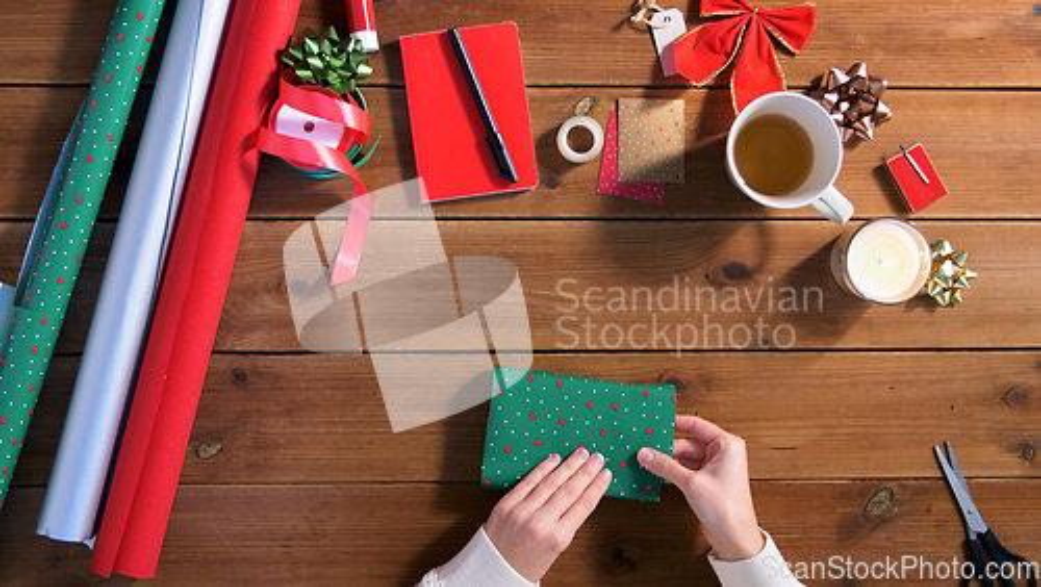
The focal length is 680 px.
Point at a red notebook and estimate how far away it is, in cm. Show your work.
Location: (461, 115)
Edges: (461, 30), (475, 194)
Size in pixels = √((475 − 461)² + (194 − 30)²) = 165 px
Physical size ≈ 13.8 cm
Depth = focal length × physical size ÷ size in pixels = 680 × 13.8 ÷ 165 = 56.9 cm
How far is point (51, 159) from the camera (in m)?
0.570
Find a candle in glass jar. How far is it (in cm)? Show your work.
Location: (883, 261)
Edges: (833, 263), (929, 259)
Size in pixels = √((929 − 833)² + (263 − 259)²) = 96 px
Physical size ≈ 7.7 cm
Depth = focal length × physical size ÷ size in pixels = 680 × 7.7 ÷ 96 = 54.5 cm
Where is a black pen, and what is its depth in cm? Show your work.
Location: (484, 111)
Edges: (452, 30), (511, 182)
Size in pixels = √((511 − 452)² + (182 − 30)²) = 163 px
Physical size ≈ 13.3 cm
Depth = focal length × physical size ÷ size in pixels = 680 × 13.3 ÷ 163 = 55.5 cm
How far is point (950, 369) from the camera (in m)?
0.578
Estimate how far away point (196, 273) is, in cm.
53.0
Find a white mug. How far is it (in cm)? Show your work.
Location: (821, 163)
Edges: (760, 96), (842, 221)
Size in pixels = √((842 − 760)² + (221 − 96)²) = 149 px
Physical size ≈ 11.4 cm
Depth = focal length × physical size ÷ size in pixels = 680 × 11.4 ÷ 149 = 52.0 cm
